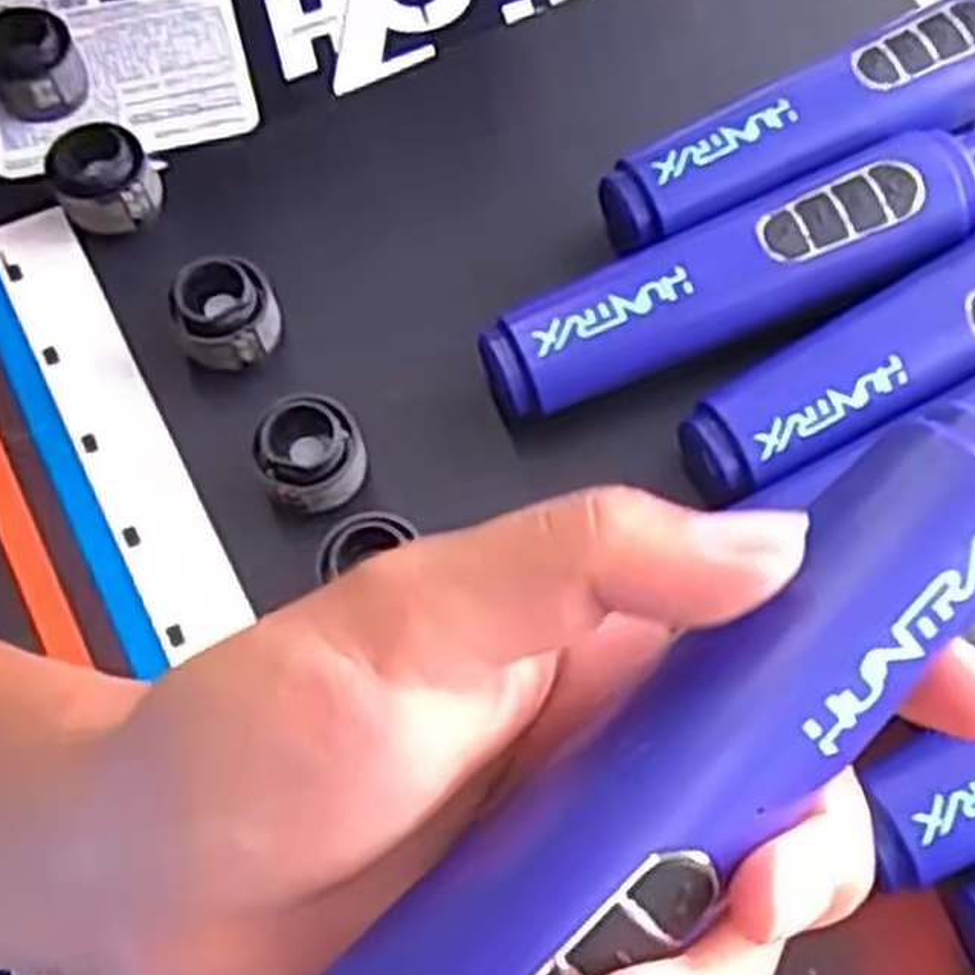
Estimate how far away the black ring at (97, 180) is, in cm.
37.4
